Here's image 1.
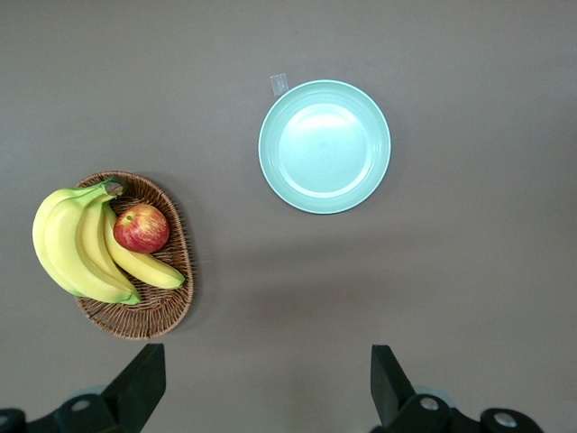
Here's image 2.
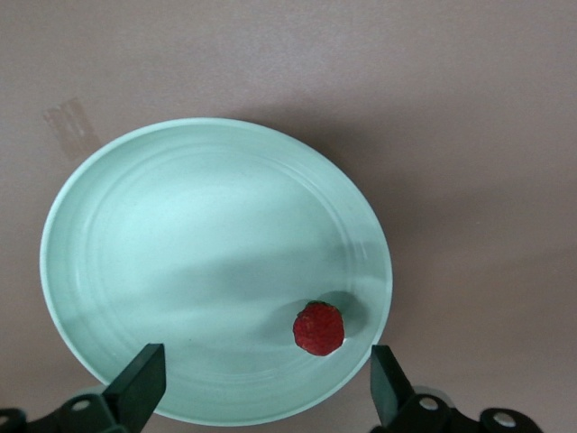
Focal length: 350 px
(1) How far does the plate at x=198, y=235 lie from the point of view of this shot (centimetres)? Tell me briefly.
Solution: That's 21.1 cm.
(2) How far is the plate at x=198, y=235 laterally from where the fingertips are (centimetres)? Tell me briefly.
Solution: Maybe 4.6 cm to the left.
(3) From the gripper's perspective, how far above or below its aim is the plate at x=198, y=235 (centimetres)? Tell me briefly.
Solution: Approximately 4.9 cm up.
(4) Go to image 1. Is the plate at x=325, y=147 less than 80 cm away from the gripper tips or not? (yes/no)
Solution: Yes.
